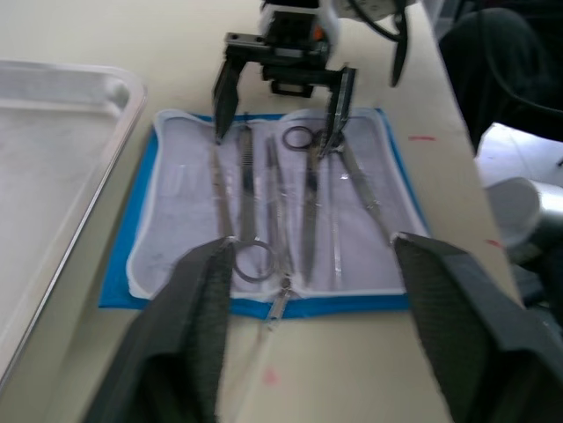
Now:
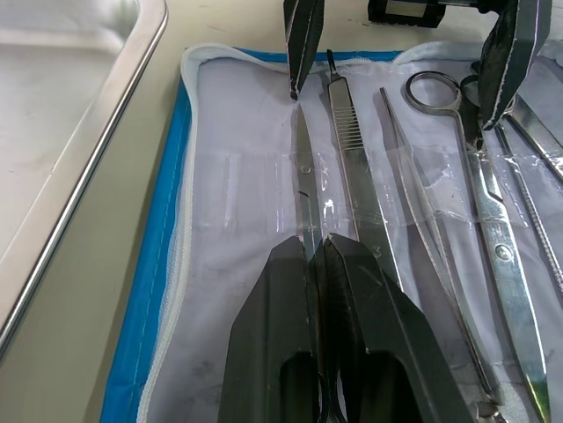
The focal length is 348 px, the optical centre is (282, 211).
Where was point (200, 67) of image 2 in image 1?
[165, 121]
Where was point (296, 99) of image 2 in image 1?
[218, 144]
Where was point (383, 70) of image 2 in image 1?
[273, 126]
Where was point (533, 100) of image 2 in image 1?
[355, 143]
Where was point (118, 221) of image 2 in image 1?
[117, 209]
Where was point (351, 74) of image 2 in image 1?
[254, 128]
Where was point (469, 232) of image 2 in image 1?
[298, 209]
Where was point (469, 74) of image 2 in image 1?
[322, 127]
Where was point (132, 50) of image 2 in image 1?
[126, 118]
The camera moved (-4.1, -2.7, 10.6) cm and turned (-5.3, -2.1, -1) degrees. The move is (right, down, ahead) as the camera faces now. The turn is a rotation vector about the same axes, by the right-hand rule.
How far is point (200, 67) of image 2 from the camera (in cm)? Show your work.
In image 1: (165, 121)
Lens distortion: small
With the camera's turn undone = (165, 121) rotated by (5.3, 2.1, 1) degrees = (178, 85)
Parallax in x = 178 − 200 = -22 px
Pixels from centre = 178 − 282 = -104 px
Depth = (focal length × move right − pixels from centre × move ahead) / parallax = (348 × (-4.1) − (-104) × 10.6) / (-22) = (-1426.8 − (-1102.4)) / (-22) = -324.4 / (-22) = 14.7 cm
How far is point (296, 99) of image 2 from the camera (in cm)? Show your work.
In image 1: (218, 144)
Lens distortion: small
With the camera's turn undone = (218, 144) rotated by (5.3, 2.1, 1) degrees = (231, 109)
Parallax in x = 231 − 296 = -65 px
Pixels from centre = 231 − 282 = -51 px
Depth = (focal length × move right − pixels from centre × move ahead) / parallax = (348 × (-4.1) − (-51) × 10.6) / (-65) = (-1426.8 − (-540.6)) / (-65) = -886.2 / (-65) = 13.6 cm
